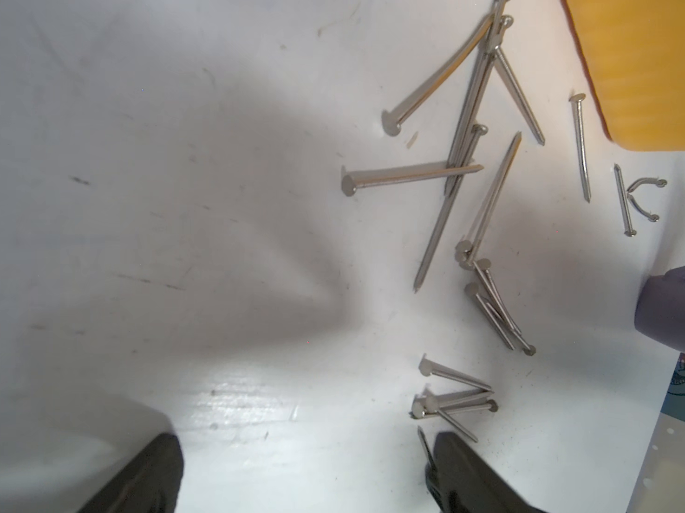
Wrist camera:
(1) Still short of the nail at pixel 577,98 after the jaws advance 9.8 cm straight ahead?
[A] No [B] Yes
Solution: B
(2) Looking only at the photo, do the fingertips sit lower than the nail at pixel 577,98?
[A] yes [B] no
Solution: A
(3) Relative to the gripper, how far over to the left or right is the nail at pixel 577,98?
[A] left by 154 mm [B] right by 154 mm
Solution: B
